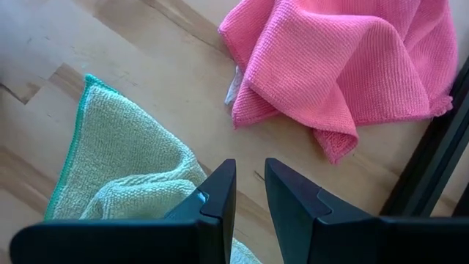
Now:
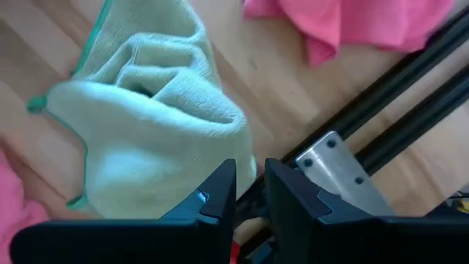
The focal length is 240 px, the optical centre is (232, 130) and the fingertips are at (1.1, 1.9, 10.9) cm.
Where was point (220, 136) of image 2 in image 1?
out of view
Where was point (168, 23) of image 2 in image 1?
[146, 159]
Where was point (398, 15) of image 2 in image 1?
[410, 81]
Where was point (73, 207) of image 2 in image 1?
out of view
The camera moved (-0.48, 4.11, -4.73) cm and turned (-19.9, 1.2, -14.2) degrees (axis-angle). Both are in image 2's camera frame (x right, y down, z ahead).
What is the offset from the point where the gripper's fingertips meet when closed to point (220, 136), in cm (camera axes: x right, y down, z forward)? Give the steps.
Match in image 1: out of view, so can't triangulate
Depth by eye ≈ 15.3 cm
Right of the camera = (x - centre x) · depth / focal length = (220 - 232) · 15.3 / 240 = -0.8 cm
Down from the camera = (y - centre y) · depth / focal length = (136 - 130) · 15.3 / 240 = 0.4 cm
From the fingertips = (right, down, depth) - fingertips = (-0.8, 0.4, 15.3) - (1.1, 1.9, 10.9) = (-1.9, -1.5, 4.4) cm
Between the fingers? no
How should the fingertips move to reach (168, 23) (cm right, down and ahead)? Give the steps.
Match in image 1: (146, 159)
Lens distortion: small
With the camera's turn undone = (146, 159) rotated by (19.9, -1.2, 14.2) degrees = (143, 51)
Disparity in y = 51 - 23 = 28 px
Pixels from centre = 51 - 130 = -79 px
Depth = (focal length · move down - pixels from centre · move ahead) / disparity = (240 · 4.11 - (-79) · (-4.73)) / 28 = (986.4 - 373.67) / 28 = 612.73 / 28 = 21.9 cm
Right of the camera = (x - centre x) · depth / focal length = (168 - 232) · 21.9 / 240 = -5.8 cm
Down from the camera = (y - centre y) · depth / focal length = (23 - 130) · 21.9 / 240 = -9.8 cm
From the fingertips = (right, down, depth) - fingertips = (-5.8, -9.8, 21.9) - (1.1, 1.9, 10.9) = (-6.9, -11.7, 11.0) cm
Between the fingers? no
